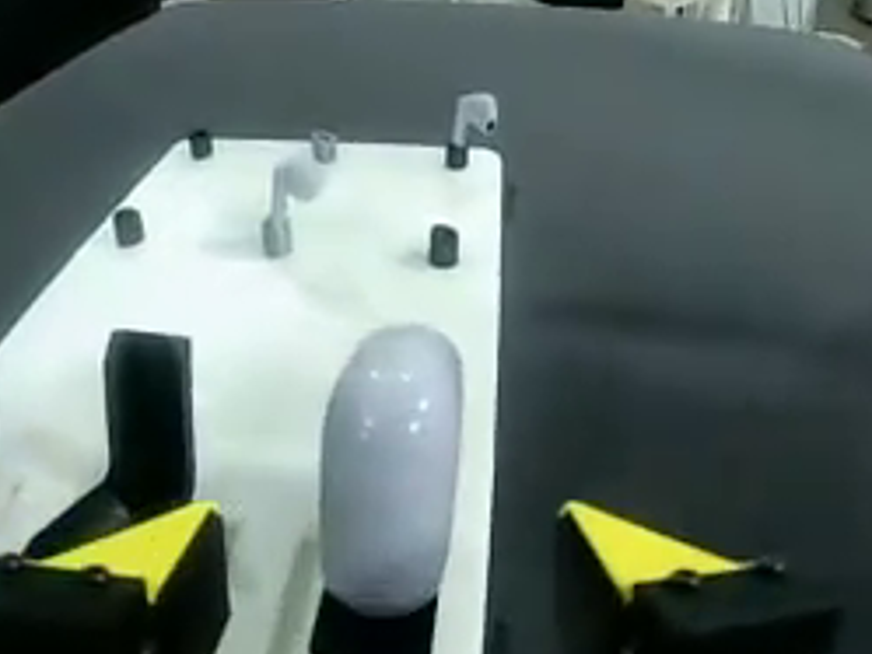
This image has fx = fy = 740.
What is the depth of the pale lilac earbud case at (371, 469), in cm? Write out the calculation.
True size ~ 2.1 cm
Opposite edges: (324, 467), (454, 475)
Size in pixels = sqrt((454 - 324)**2 + (475 - 467)**2) = 130 px
Distance from the camera = focal length * true size / size in pixels = 740 * 2.1 / 130 = 12.0 cm
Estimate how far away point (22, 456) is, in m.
0.176
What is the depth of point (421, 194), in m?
0.307
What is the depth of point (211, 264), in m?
0.260
